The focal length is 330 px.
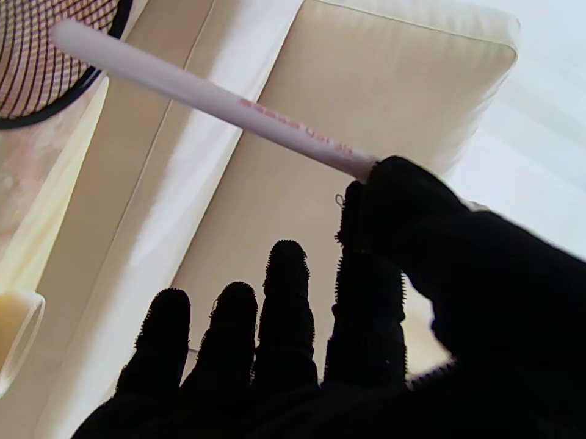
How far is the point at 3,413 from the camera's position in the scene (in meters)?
0.345

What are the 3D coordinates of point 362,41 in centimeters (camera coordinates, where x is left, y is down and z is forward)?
(-7.2, -18.6, 34.9)

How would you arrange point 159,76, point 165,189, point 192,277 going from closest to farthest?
point 159,76 < point 165,189 < point 192,277

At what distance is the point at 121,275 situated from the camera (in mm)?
310

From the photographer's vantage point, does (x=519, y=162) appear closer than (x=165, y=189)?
No

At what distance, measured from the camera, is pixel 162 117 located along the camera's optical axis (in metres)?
0.289

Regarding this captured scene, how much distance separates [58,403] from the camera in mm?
334

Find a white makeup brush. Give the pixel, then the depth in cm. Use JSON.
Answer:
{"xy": [210, 95], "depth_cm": 9.4}

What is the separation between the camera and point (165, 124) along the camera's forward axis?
11.33 inches

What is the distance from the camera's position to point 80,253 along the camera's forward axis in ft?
1.052

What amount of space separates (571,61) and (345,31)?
0.264 m

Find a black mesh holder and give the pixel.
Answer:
[1, 60]

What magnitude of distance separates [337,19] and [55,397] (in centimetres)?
48.8

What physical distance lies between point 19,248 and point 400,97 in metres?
0.432

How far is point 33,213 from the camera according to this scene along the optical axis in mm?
330

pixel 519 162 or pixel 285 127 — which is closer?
pixel 285 127

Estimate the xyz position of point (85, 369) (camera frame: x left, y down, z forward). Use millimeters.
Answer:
(210, 152, 329)

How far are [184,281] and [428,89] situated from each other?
32.5 centimetres

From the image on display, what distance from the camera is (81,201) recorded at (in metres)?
0.315
